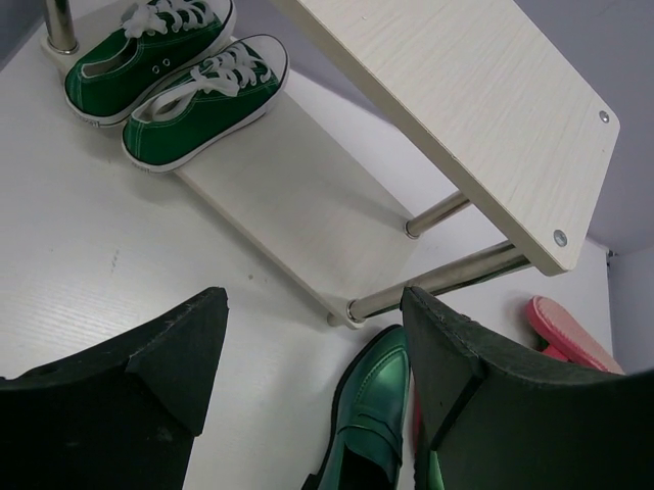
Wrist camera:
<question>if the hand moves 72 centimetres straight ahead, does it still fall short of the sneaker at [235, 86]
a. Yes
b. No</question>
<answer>b</answer>
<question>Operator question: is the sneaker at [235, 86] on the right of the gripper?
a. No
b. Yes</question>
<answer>a</answer>
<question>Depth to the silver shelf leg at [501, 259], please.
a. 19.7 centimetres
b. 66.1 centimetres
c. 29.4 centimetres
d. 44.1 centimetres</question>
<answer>c</answer>
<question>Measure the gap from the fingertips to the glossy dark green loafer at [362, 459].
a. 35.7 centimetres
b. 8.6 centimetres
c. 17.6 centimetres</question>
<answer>a</answer>
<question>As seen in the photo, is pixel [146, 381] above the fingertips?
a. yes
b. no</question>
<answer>b</answer>
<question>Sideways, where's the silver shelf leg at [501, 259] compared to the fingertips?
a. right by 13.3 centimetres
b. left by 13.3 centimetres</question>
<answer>a</answer>
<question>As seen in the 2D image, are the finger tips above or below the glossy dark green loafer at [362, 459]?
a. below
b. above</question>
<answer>b</answer>
